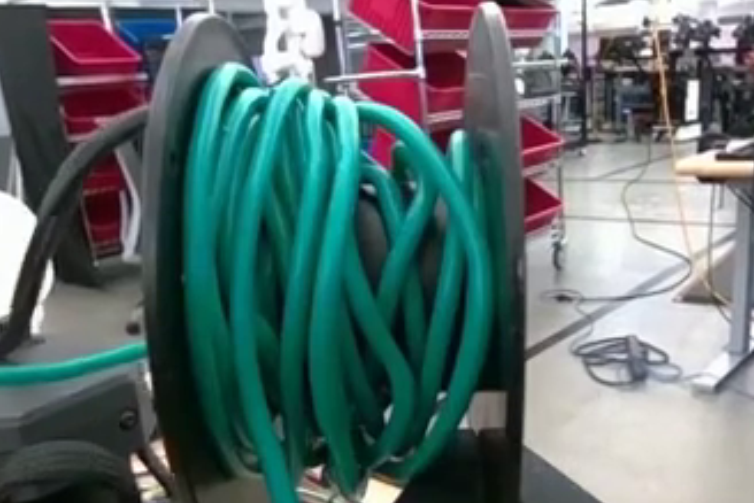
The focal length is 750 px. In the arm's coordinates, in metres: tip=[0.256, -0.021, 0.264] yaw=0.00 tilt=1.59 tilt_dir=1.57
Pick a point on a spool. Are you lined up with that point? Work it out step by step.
Spool: at (221, 488)
Spot straight below the gripper: (488, 466)
Offset right in the picture ≈ -0.038 m
Offset up in the picture ≈ -0.005 m
Picture right, in the arm's axes = (cos(yaw), sin(yaw)) = (cos(0.00), sin(0.00)) = (1.000, 0.000)
Picture up, in the arm's axes = (-sin(yaw), cos(yaw)) = (0.000, 1.000)
Move = offset right * picture right + offset up * picture up = -0.038 * (1.000, 0.000) + (-0.005) * (0.000, 1.000) = (-0.038, -0.005) m
Goal = tip + move = (0.256, -0.021) + (-0.038, -0.005) = (0.218, -0.026) m
Length of the move = sqrt((-0.038)^2 + (-0.005)^2) = 0.038 m
Lined up (within 0.02 m)? 0.038 >= 0.02, so no
